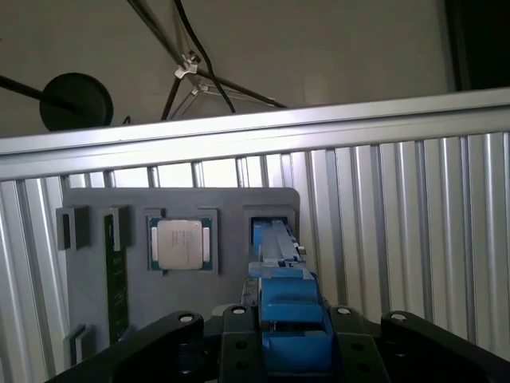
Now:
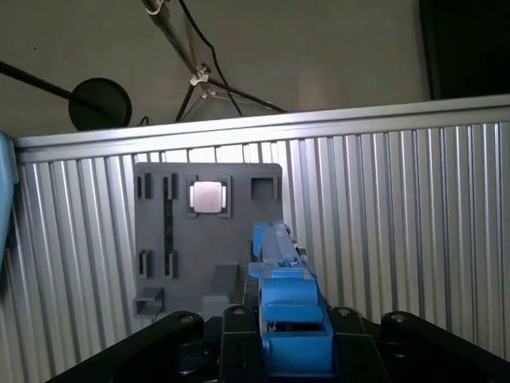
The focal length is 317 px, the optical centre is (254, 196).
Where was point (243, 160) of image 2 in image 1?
[237, 183]
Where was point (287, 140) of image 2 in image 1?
[306, 151]
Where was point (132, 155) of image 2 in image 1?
[62, 176]
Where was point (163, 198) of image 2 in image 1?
[105, 249]
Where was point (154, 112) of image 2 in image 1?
[138, 112]
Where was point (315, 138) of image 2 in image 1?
[351, 146]
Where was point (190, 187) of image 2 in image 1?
[152, 230]
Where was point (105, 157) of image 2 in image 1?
[20, 181]
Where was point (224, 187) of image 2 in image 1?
[206, 230]
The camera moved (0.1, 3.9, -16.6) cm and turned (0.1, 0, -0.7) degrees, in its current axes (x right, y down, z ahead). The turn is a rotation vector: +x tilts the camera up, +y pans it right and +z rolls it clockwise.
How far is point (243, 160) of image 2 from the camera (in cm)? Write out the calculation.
Same point in image 1: (237, 183)
Lens distortion: small
With the camera's turn undone = (237, 183) rotated by (-0.1, 0, 0.7) degrees = (237, 183)
Disparity in y = 183 - 160 = 23 px
Pixels from centre = 183 - 196 = -13 px
Depth = (focal length · move down - pixels from centre · move ahead) / disparity = (317 · 3.9 - (-13) · (-16.6)) / 23 = (1236.3 - 215.8) / 23 = 1020.5 / 23 = 44.4 cm
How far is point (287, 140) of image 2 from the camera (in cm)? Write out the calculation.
Same point in image 1: (306, 151)
Lens distortion: small
With the camera's turn undone = (306, 151) rotated by (-0.1, 0, 0.7) degrees = (307, 152)
Disparity in x = 307 - 287 = 20 px
Pixels from centre = 307 - 254 = 53 px
Depth = (focal length · move right - pixels from centre · move ahead) / disparity = (317 · 0.1 - 53 · (-16.6)) / 20 = (31.7 - (-879.8)) / 20 = 911.5 / 20 = 45.6 cm
